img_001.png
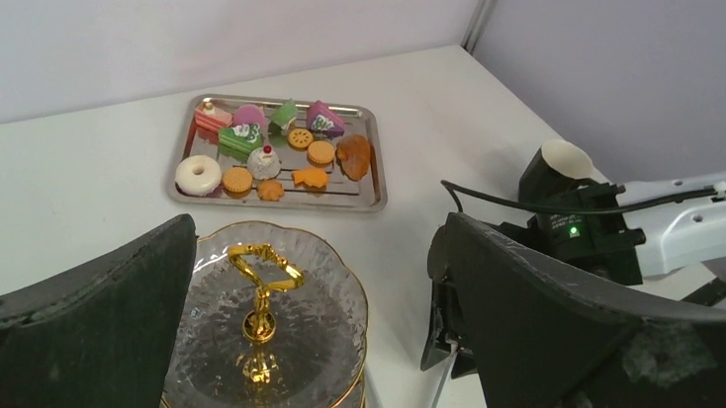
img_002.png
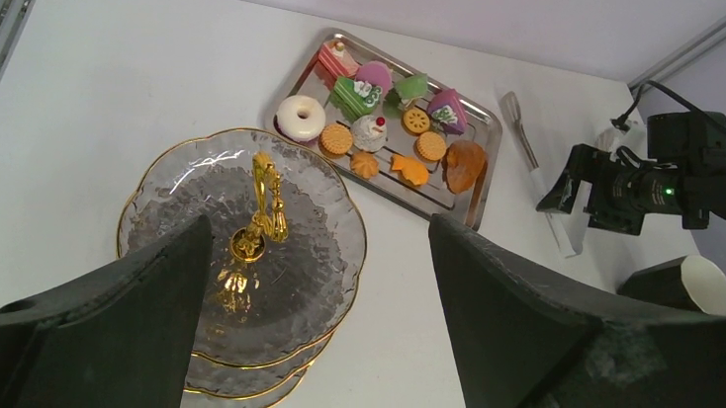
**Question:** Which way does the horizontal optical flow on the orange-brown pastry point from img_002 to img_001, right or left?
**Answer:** left

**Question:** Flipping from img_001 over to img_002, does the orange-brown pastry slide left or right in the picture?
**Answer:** right

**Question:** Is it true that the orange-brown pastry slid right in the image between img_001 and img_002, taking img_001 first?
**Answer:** yes

